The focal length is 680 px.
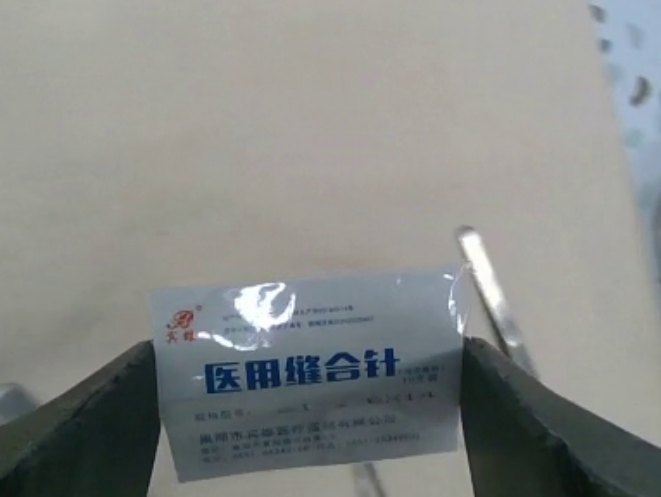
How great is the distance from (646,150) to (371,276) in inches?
10.66

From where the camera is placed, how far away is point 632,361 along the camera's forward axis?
34.0 cm

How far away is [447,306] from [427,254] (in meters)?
0.154

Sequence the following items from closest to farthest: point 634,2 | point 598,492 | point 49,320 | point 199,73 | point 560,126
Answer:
point 598,492
point 49,320
point 199,73
point 560,126
point 634,2

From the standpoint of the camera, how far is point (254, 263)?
10.45 inches

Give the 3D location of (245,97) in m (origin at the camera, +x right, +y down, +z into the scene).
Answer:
(-0.033, -0.060, 0.267)

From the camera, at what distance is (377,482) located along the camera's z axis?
28.1cm

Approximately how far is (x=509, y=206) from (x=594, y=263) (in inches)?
2.28

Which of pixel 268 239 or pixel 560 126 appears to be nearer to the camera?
pixel 268 239

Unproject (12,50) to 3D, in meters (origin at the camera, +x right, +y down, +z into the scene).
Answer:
(-0.111, -0.069, 0.235)

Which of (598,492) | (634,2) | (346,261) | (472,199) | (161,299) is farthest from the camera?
(634,2)

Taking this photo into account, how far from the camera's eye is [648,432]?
1.119 ft

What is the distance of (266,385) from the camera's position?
143 millimetres

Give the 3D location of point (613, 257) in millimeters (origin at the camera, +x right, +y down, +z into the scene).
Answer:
(145, 5, 339)

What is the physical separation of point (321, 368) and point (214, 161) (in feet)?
0.456

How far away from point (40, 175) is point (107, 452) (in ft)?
0.511

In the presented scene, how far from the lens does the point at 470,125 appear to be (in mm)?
309

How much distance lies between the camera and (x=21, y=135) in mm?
235

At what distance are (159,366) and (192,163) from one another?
13.1 cm

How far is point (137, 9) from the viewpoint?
0.252 meters

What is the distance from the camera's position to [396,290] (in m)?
0.144

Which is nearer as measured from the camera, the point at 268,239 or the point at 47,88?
the point at 47,88

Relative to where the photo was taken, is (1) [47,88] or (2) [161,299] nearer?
(2) [161,299]
